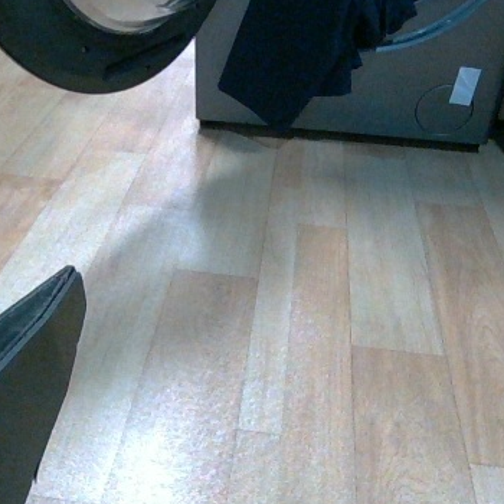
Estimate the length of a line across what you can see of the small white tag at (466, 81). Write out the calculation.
Real span ≈ 7.4 cm
Edge pixels: (459, 104), (471, 67)
Span in pixels = √((471 − 459)² + (104 − 67)²) = 39 px
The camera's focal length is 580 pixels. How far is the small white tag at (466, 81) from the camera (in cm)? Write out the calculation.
Depth = focal length × real span ÷ span in pixels = 580 × 7.4 ÷ 39 = 110.1 cm
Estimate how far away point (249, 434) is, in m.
0.65
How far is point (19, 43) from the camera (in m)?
0.63
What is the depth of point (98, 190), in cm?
102.1
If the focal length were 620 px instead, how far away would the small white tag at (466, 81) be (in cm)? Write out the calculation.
Depth = focal length × real span ÷ span in pixels = 620 × 7.4 ÷ 39 = 117.6 cm
